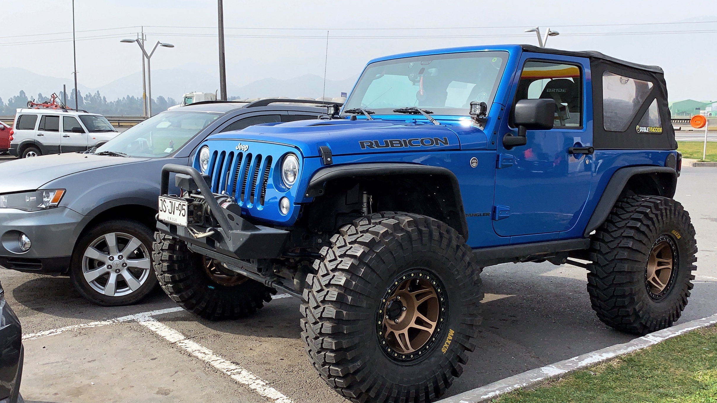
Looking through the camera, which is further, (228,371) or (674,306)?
(674,306)

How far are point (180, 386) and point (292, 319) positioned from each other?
164 centimetres

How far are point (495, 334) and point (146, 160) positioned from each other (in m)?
3.44

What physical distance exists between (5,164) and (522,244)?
4.74 meters

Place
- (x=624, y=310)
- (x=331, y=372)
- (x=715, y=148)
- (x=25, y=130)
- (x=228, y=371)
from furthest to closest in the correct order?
(x=715, y=148) > (x=25, y=130) > (x=624, y=310) > (x=228, y=371) > (x=331, y=372)

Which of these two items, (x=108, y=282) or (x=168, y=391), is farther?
(x=108, y=282)

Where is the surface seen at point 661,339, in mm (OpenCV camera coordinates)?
(2155, 980, 4650)

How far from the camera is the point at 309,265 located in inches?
158

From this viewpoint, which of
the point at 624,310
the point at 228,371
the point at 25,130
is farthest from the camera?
the point at 25,130

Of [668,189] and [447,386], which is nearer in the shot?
[447,386]

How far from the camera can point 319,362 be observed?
3.38m

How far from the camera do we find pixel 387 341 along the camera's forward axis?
3.66 meters

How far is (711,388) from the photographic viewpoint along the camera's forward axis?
3815 mm

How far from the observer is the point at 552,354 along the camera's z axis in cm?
480

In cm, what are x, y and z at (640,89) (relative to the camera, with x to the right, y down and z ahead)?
(241, -95, 562)

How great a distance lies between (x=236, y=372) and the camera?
4.20 metres

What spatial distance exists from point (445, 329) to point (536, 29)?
92.8 feet

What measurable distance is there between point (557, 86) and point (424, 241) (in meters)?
2.03

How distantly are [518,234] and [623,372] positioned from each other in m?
1.13

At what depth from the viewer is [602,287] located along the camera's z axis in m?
5.02

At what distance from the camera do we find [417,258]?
3.56 meters

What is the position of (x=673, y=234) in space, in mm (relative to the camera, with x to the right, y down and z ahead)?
(2549, 265, 5320)

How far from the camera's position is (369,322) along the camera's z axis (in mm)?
3403
